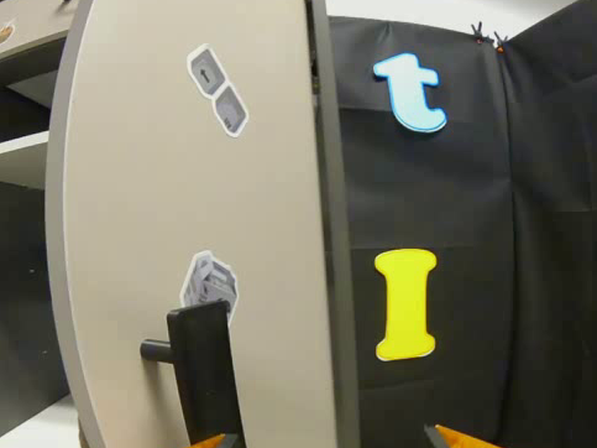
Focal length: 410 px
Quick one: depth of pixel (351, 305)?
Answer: 0.360 m
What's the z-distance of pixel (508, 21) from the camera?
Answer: 1.240 m
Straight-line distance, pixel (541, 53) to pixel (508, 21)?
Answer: 0.452 m
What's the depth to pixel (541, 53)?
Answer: 0.949 m
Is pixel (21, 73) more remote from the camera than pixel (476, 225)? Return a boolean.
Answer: False
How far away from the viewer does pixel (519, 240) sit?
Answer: 1.073 m
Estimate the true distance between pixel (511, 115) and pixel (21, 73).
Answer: 1.312 m
